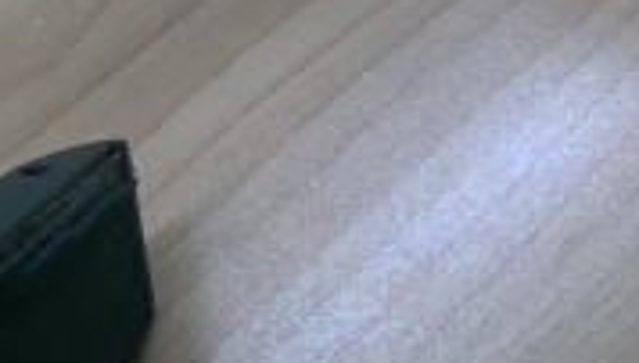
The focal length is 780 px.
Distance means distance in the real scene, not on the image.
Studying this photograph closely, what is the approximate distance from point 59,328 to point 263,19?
0.059 metres

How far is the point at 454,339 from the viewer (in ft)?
0.315

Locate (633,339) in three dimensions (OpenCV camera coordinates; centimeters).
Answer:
(3.9, 2.0, 9.2)

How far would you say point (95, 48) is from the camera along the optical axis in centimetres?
12.1

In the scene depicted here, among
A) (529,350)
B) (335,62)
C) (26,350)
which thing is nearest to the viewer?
(26,350)

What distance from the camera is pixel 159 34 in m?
0.121

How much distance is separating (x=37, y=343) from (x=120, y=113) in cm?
4.9

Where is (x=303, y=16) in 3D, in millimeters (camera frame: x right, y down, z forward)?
(-2, -25, 118)

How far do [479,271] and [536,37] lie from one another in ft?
0.121

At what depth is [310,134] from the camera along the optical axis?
4.35 inches

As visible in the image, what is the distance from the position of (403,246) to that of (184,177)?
0.103ft

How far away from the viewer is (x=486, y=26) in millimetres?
113

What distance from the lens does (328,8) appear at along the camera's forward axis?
118 mm

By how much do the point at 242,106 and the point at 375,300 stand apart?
0.112 feet

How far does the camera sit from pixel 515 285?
0.097 m

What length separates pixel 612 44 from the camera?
0.358 ft

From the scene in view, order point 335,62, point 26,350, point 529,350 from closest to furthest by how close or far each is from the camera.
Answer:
point 26,350
point 529,350
point 335,62

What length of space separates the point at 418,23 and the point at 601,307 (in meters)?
0.049

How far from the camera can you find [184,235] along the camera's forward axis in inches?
4.22

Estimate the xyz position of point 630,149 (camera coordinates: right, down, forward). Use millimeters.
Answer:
(43, -5, 102)

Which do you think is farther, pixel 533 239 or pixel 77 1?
pixel 77 1

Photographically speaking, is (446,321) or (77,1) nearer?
(446,321)

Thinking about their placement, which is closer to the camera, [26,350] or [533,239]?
[26,350]
